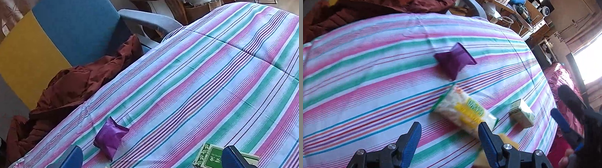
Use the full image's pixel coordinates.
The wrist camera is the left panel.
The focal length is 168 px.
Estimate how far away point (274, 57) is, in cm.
24.0
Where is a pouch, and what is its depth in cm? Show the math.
Location: (110, 137)
Endpoints: (98, 131), (120, 145)
Size in pixels = sqrt((120 - 98)**2 + (145 - 131)**2) = 26 px
True size ~ 4.3 cm
Depth = focal length * true size / size in pixels = 168 * 4.3 / 26 = 27.8 cm
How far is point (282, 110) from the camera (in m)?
0.183
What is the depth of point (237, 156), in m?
0.090
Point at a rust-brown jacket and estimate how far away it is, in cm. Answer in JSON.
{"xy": [76, 86], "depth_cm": 49.0}
